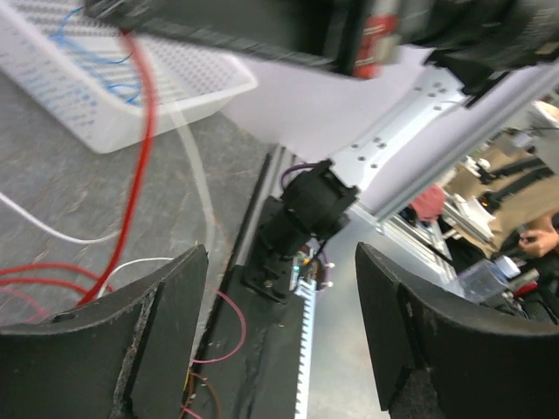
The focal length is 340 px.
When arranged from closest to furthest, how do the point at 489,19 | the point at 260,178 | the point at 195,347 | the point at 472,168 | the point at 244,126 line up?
the point at 489,19, the point at 195,347, the point at 260,178, the point at 244,126, the point at 472,168

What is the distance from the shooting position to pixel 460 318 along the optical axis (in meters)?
0.070

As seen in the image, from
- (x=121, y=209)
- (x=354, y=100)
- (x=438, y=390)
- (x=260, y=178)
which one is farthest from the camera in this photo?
(x=354, y=100)

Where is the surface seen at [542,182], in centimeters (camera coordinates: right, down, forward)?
(91.6, -10.2, 119.8)

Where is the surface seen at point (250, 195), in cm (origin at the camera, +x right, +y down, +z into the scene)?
(-5.6, -2.6, 56.3)

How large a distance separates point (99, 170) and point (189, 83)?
0.303 meters

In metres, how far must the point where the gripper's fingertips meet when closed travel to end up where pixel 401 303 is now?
0.066

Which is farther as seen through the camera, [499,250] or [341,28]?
[499,250]

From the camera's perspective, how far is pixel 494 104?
0.629 meters

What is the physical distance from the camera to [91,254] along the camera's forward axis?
331 millimetres

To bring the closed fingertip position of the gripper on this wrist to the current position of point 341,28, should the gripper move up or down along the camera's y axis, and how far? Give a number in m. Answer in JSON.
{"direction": "up", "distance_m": 0.082}

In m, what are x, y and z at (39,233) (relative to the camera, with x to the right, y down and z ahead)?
(-0.226, 0.021, 0.312)

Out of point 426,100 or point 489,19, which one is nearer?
point 489,19

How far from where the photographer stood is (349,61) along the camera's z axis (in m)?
0.118

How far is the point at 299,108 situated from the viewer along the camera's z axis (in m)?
0.697

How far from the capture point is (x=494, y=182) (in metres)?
1.254

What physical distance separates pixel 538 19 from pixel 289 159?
59.4cm

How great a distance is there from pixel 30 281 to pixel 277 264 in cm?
28.0

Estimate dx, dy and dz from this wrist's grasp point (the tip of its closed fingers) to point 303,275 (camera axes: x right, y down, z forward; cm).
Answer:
(3.0, 7.8, 36.3)

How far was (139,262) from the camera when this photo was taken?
35.7 cm

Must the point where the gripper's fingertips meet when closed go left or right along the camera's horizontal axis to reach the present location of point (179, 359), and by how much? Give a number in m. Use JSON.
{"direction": "left", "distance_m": 0.033}

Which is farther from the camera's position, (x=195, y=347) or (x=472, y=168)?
(x=472, y=168)

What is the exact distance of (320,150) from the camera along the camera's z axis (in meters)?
0.748

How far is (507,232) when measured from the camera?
1323 millimetres

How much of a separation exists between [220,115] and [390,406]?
640 mm

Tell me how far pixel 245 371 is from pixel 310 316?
0.447 ft

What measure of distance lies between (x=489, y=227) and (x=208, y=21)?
1.480 metres
